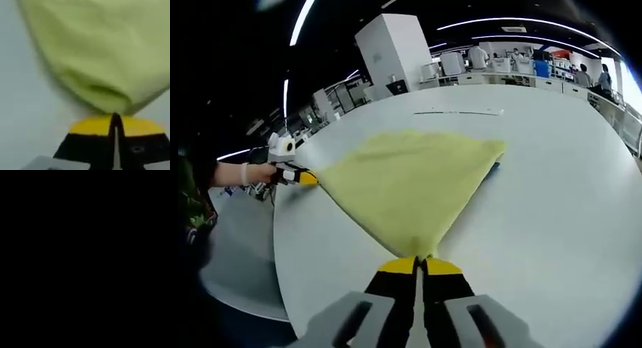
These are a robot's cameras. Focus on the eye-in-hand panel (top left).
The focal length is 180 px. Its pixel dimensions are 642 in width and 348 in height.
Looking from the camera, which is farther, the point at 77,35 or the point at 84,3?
the point at 84,3

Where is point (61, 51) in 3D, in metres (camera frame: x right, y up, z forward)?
(-0.020, 0.027, 0.145)

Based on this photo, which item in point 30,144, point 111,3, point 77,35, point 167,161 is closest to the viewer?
point 167,161

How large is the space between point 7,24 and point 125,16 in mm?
145

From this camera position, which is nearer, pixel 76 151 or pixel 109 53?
pixel 76 151

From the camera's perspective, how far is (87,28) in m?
0.168

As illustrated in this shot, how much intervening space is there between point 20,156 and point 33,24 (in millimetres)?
112

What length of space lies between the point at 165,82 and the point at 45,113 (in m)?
0.120

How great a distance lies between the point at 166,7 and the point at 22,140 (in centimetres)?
30.9

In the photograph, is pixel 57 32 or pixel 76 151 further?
pixel 57 32

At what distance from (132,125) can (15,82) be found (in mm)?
84

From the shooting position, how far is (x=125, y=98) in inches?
5.44

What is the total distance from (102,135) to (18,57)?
0.286 feet

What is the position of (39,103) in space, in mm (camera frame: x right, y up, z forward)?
(-32, -14, 122)

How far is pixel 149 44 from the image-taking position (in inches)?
7.74

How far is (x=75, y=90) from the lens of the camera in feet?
0.432

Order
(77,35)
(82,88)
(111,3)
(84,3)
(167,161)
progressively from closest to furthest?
(167,161)
(82,88)
(77,35)
(84,3)
(111,3)

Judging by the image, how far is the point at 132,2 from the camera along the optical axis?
241 millimetres

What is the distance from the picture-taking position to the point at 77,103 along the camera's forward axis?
0.132 m

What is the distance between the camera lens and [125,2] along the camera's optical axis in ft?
0.765

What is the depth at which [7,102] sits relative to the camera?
114mm

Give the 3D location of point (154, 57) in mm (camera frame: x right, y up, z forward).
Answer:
(76, 28, 185)

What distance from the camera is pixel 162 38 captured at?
0.215m
